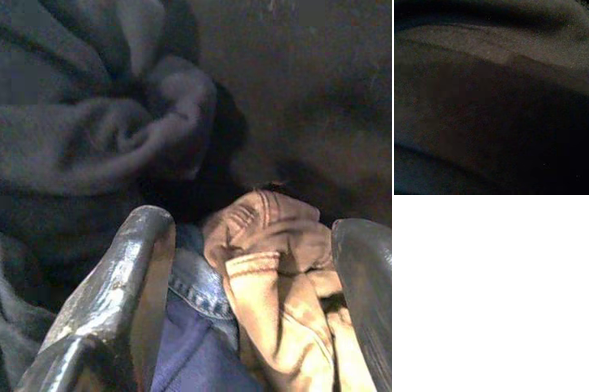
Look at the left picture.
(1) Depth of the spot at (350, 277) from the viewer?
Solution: 8.8 centimeters
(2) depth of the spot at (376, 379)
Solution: 7.2 centimeters
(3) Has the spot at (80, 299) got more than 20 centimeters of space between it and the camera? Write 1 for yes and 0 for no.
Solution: 0
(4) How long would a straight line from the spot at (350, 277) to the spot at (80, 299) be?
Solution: 6.9 centimeters
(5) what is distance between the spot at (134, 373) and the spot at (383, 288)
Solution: 5.3 centimeters
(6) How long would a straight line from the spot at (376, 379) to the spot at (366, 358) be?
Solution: 0.7 centimeters
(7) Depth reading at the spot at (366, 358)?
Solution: 7.9 centimeters
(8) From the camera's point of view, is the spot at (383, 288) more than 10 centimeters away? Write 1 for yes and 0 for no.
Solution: 0
